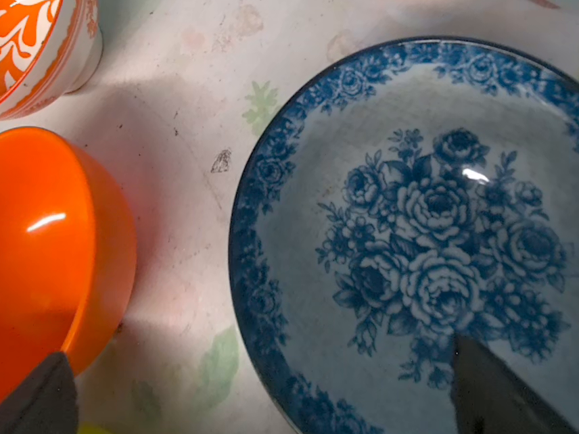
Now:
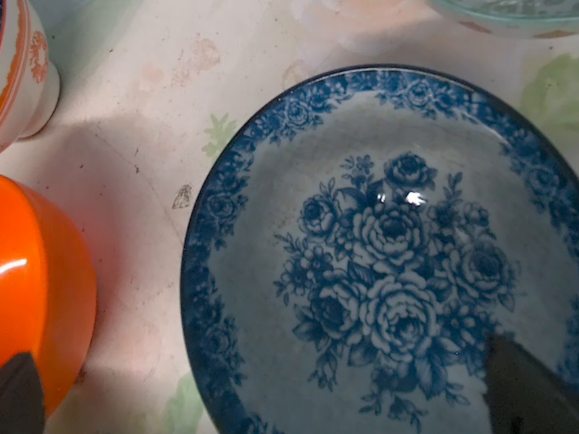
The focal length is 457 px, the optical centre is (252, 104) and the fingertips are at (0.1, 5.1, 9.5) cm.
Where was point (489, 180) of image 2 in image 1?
[547, 159]
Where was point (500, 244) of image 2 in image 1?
[553, 225]
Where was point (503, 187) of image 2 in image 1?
[563, 168]
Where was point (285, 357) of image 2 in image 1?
[326, 321]
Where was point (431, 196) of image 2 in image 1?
[481, 173]
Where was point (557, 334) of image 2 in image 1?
out of view
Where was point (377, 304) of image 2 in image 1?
[418, 277]
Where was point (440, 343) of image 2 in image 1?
[483, 318]
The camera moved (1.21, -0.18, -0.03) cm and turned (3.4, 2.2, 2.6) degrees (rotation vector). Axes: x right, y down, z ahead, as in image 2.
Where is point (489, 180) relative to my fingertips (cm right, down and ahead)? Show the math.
Match in image 1: (547, 159)
Lens distortion: small
Without the rotation = (547, 159) rotated by (-3.4, -2.2, -2.6) degrees = (528, 172)
Disparity in x = 528 - 489 = 39 px
Pixels from centre = 528 - 252 = 276 px
Depth = (focal length · move right - pixels from centre · move ahead) / disparity = (457 · 1.21 - 276 · (-0.03)) / 39 = (552.97 - (-8.28)) / 39 = 561.25 / 39 = 14.4 cm
Right of the camera ≈ 7.4 cm
Down from the camera ≈ 2.2 cm
From the fingertips = (right, down, depth) - fingertips = (7.4, 2.2, 14.4) - (0.1, 5.1, 9.5) = (7.3, -2.9, 4.9) cm
If I closed now, would that point be between the fingertips? no
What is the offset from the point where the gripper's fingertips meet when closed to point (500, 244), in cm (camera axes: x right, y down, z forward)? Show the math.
Match in image 1: (553, 225)
Lens distortion: small
Without the rotation = (553, 225) rotated by (-3.4, -2.2, -2.6) degrees = (539, 238)
Disparity in x = 539 - 500 = 39 px
Pixels from centre = 539 - 252 = 287 px
Depth = (focal length · move right - pixels from centre · move ahead) / disparity = (457 · 1.21 - 287 · (-0.03)) / 39 = (552.97 - (-8.61)) / 39 = 561.58 / 39 = 14.4 cm
Right of the camera ≈ 7.8 cm
Down from the camera ≈ 4.1 cm
From the fingertips = (right, down, depth) - fingertips = (7.8, 4.1, 14.4) - (0.1, 5.1, 9.5) = (7.7, -1.0, 4.9) cm
If I closed now, would that point be between the fingertips? no
